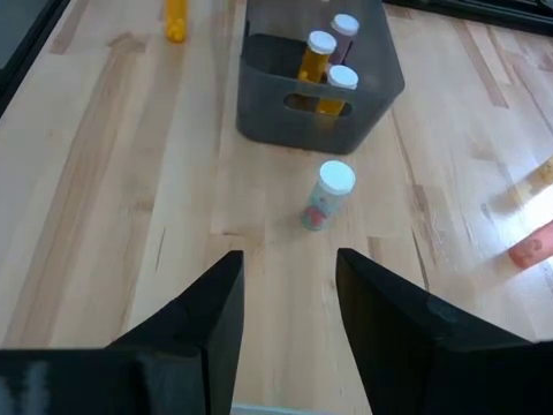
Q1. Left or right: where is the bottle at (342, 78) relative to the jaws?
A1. Looks like right.

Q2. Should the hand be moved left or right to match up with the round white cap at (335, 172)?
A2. For the round white cap at (335, 172), it's right.

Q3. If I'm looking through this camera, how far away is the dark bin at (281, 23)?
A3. The dark bin at (281, 23) sits about 44.3 cm away.

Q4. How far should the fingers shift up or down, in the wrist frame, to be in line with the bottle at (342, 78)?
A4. Estimate: 4.4 cm up.

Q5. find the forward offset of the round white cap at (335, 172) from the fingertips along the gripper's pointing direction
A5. About 16.2 cm, forward only.

